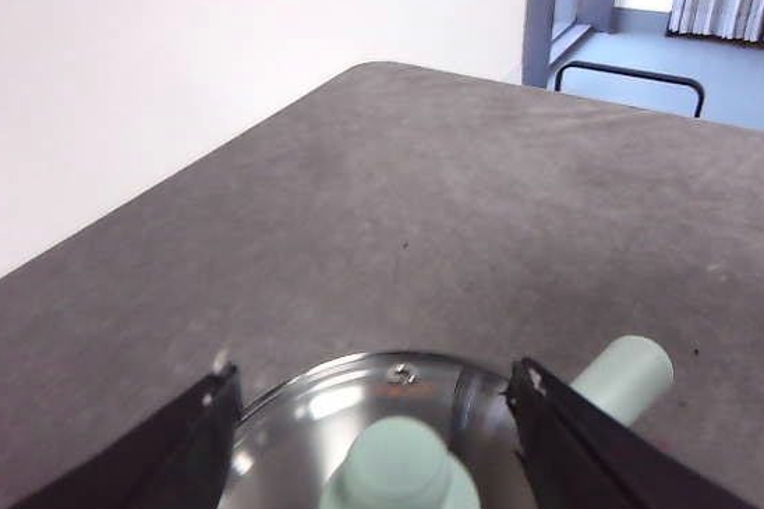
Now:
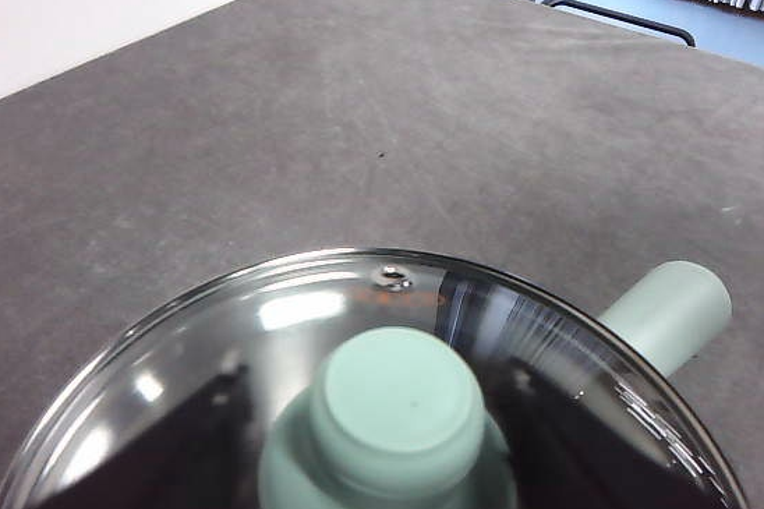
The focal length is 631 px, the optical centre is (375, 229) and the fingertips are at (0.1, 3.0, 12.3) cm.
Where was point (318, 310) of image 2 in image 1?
[350, 401]
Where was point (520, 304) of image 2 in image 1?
[497, 388]
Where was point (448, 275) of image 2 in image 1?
[441, 367]
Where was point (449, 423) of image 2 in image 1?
[426, 475]
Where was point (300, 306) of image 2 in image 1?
[338, 399]
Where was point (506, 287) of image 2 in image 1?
[484, 374]
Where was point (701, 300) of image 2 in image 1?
[646, 368]
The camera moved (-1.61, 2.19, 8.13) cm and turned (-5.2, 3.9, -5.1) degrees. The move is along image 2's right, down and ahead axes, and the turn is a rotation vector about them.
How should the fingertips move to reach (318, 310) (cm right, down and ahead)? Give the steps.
In image 1: (350, 401)
Lens distortion: small
With the camera's turn undone = (350, 401) rotated by (5.2, -3.9, 5.1) degrees = (295, 337)
Shift in y = 337 - 310 = 27 px
Pixels from centre = 337 - 229 = 108 px
Depth = (focal length * move down - pixels from centre * move ahead) / shift = (631 * 2.19 - 108 * 8.13) / 27 = (1381.89 - 878.04) / 27 = 503.85 / 27 = 18.7 cm
Right of the camera = (x - centre x) * depth / focal length = (318 - 375) * 18.7 / 631 = -1.7 cm
Down from the camera = (y - centre y) * depth / focal length = (310 - 229) * 18.7 / 631 = 2.4 cm
From the fingertips = (right, down, depth) - fingertips = (-1.7, 2.4, 18.7) - (0.1, 3.0, 12.3) = (-1.8, -0.6, 6.4) cm
Would closing now pinch that exact spot? no
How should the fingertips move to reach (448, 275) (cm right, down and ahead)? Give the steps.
In image 1: (441, 367)
Lens distortion: small
With the camera's turn undone = (441, 367) rotated by (5.2, -3.9, 5.1) degrees = (387, 311)
Shift in x = 387 - 448 = -61 px
Pixels from centre = 387 - 375 = 12 px
Depth = (focal length * move right - pixels from centre * move ahead) / shift = (631 * (-1.61) - 12 * 8.13) / (-61) = (-1015.91 - 97.56) / (-61) = -1113.47 / (-61) = 18.3 cm
Right of the camera = (x - centre x) * depth / focal length = (448 - 375) * 18.3 / 631 = 2.1 cm
Down from the camera = (y - centre y) * depth / focal length = (275 - 229) * 18.3 / 631 = 1.3 cm
From the fingertips = (right, down, depth) - fingertips = (2.1, 1.3, 18.3) - (0.1, 3.0, 12.3) = (2.0, -1.7, 6.0) cm
Would closing now pinch that exact spot? no
